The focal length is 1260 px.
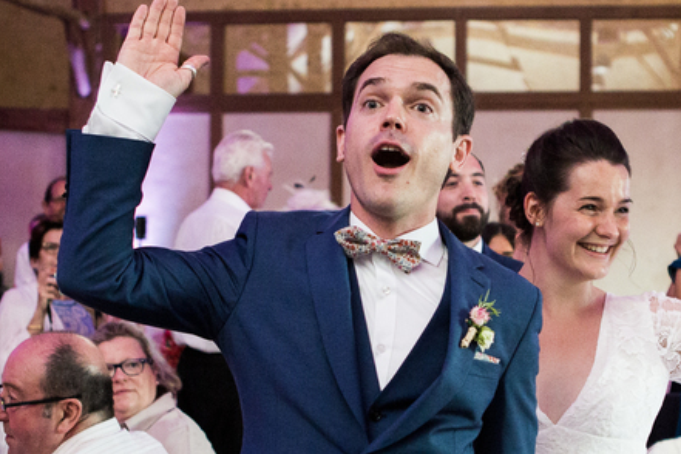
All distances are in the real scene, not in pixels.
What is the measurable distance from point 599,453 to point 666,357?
216mm

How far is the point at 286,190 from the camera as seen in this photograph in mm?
10922

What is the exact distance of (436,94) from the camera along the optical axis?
1623 mm

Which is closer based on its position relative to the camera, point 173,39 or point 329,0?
point 173,39

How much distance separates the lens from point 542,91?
36.1ft

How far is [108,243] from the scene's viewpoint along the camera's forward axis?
144cm

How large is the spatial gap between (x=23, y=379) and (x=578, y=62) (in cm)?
918

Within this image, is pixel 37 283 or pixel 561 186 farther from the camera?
pixel 37 283

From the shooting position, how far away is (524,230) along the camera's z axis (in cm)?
250

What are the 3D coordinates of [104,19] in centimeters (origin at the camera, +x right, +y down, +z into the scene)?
(-212, -186, 1159)

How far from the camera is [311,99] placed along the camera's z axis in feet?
37.0

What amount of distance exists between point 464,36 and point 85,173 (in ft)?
33.3

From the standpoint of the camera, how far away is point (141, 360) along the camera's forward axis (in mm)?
3469

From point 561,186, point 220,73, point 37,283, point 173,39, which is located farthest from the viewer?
point 220,73

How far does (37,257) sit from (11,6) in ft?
27.6

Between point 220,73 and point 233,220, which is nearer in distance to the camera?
point 233,220

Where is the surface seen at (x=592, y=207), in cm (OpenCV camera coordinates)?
(45, -3, 220)

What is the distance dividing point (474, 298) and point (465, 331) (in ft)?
0.19

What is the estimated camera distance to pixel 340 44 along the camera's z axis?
11.5 meters

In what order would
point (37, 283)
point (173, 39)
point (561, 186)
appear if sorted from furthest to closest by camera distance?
point (37, 283) → point (561, 186) → point (173, 39)

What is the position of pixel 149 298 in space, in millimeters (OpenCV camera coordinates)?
(-225, 86, 1505)

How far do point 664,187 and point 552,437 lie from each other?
29.3 ft

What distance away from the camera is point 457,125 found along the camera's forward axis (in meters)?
1.73
